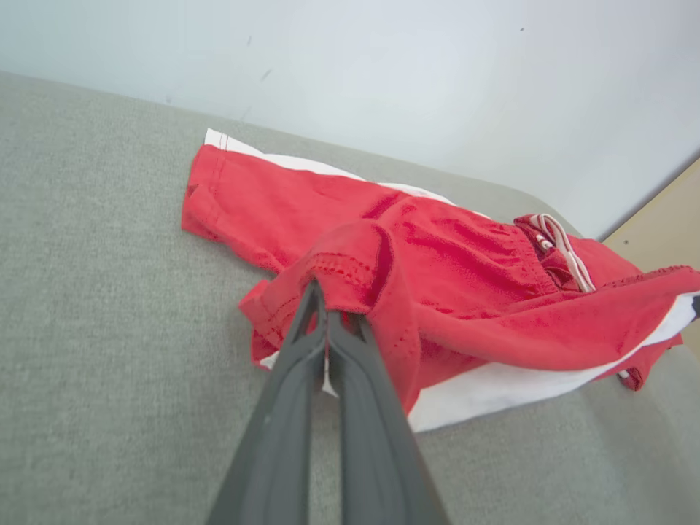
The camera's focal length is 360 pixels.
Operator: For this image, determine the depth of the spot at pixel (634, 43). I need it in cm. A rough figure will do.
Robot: The depth is 69 centimetres.
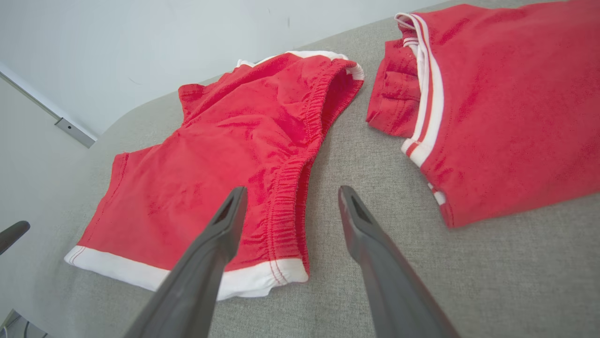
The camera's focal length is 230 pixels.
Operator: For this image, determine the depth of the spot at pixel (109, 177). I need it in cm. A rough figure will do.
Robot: The depth is 34 centimetres.
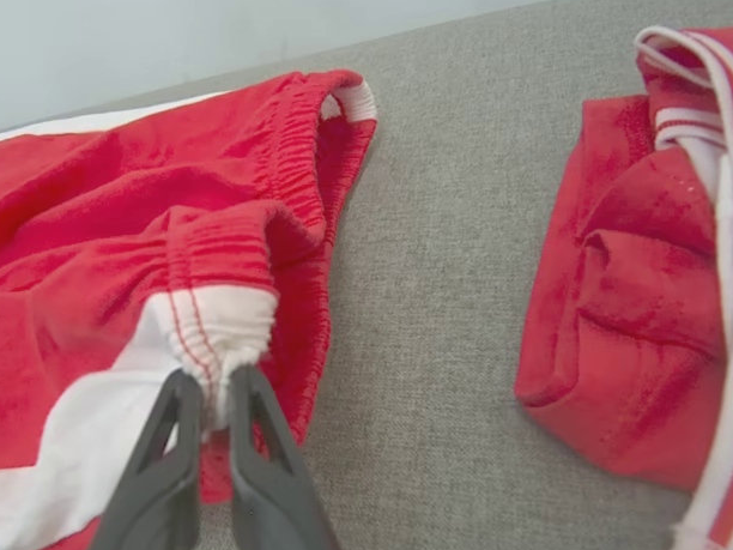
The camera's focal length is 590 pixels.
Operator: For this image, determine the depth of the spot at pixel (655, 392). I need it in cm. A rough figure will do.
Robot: The depth is 14 centimetres.
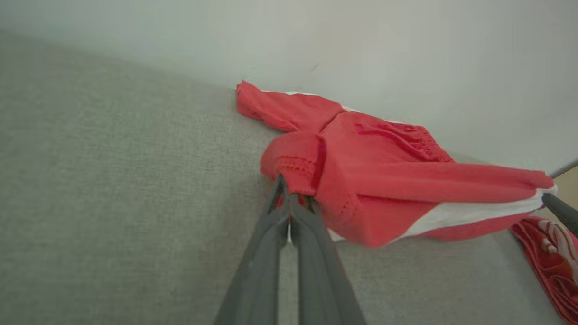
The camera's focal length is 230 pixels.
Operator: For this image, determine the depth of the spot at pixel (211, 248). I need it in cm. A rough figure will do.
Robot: The depth is 13 centimetres.
